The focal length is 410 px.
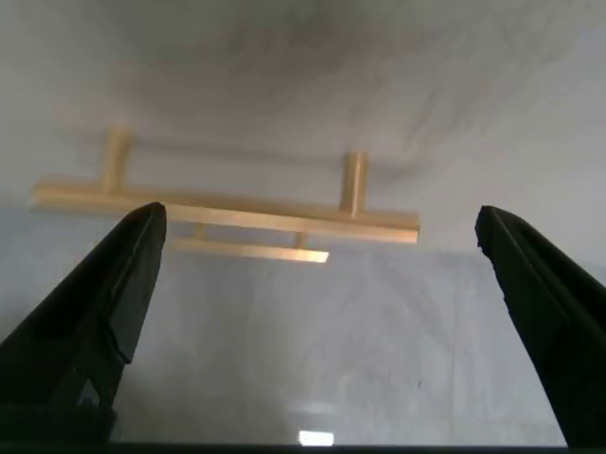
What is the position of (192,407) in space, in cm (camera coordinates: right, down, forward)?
(-14.3, 23.5, 52.8)

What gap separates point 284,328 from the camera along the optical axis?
538mm

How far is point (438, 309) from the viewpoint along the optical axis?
55.8 cm

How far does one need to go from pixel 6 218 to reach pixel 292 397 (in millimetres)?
440

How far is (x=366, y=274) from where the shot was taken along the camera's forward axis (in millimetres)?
555

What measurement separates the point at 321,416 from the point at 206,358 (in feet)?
0.54

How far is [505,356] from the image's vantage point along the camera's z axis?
55.7 centimetres

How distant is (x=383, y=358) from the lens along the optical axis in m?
0.55

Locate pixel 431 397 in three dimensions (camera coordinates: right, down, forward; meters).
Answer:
(0.167, 0.224, 0.540)

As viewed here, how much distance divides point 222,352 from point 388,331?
0.717 ft

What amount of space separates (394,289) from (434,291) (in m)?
0.06

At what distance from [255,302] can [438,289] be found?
247 mm

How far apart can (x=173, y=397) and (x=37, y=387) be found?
51.0 centimetres

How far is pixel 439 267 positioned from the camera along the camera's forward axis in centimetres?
56.6

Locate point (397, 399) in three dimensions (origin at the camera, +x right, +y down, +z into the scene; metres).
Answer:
(0.122, 0.224, 0.537)

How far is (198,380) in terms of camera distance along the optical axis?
1.726 ft

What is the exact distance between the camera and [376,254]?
559 millimetres

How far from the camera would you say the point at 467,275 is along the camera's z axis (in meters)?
0.57
